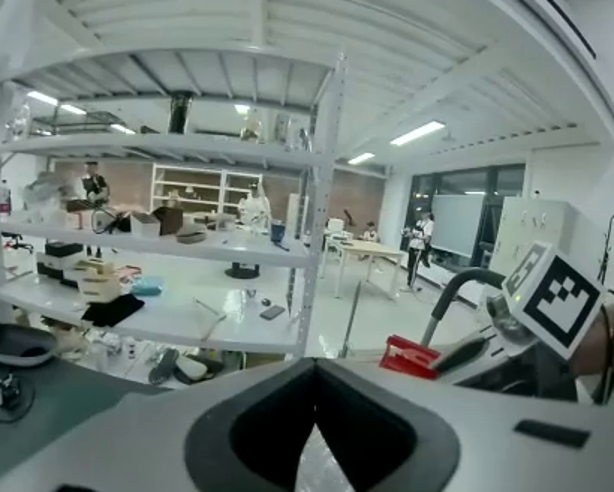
Tell me if point [190, 287] is beyond 9 ft from the camera. Write 1 for yes and 0 for no.
0
Tell me how far it is between point [190, 287] and point [247, 159]. Round it.
3 ft.
So how much further back is point [464, 141] than point [412, 56], then? Round it.
5 ft.
What distance separates point [274, 351] from point [464, 141]? Round it.
14 ft.
Which one's further back, point [339, 197] or point [482, 225]?
Point [339, 197].
Between point [339, 197] and point [482, 225], how far is it? Round it.
10 ft.
the depth at point [274, 351]? Round it.
3 ft.
